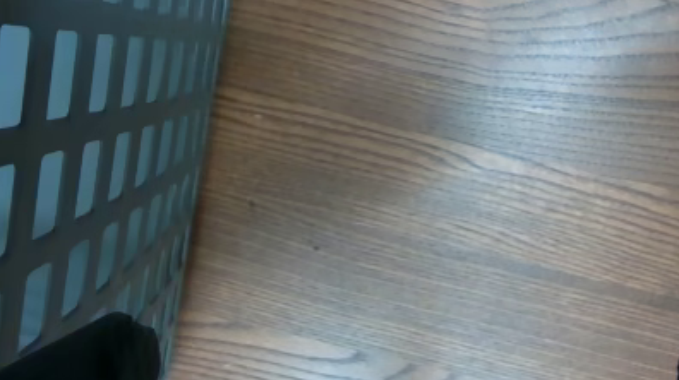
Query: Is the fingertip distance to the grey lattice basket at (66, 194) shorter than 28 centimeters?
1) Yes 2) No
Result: 1
